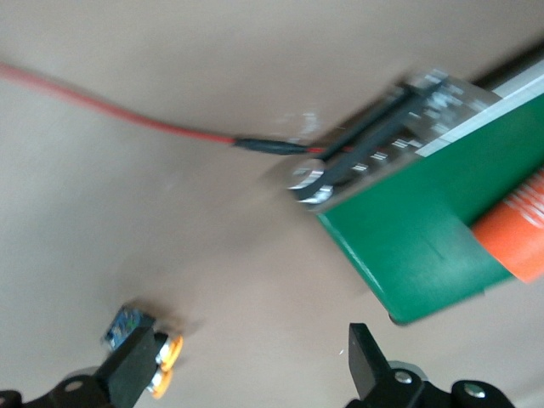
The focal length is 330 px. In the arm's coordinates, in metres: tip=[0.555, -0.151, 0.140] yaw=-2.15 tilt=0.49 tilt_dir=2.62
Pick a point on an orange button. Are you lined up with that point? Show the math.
Orange button: at (166, 365)
Going straight down, the gripper lands at: (255, 185)
Offset right in the picture ~ -0.109 m
Offset up in the picture ~ -0.200 m
Picture right, in the arm's axes = (cos(yaw), sin(yaw)) = (cos(-2.15), sin(-2.15)) = (-0.547, -0.837)
Picture up, in the arm's axes = (-sin(yaw), cos(yaw)) = (0.837, -0.547)
Move = offset right * picture right + offset up * picture up = -0.109 * (-0.547, -0.837) + (-0.200) * (0.837, -0.547) = (-0.108, 0.201) m
Goal = tip + move = (0.555, -0.151) + (-0.108, 0.201) = (0.447, 0.050) m
Distance to move = sqrt((-0.108)**2 + 0.201**2) = 0.228 m
Lined up (within 0.02 m)? 0.228 >= 0.02, so no
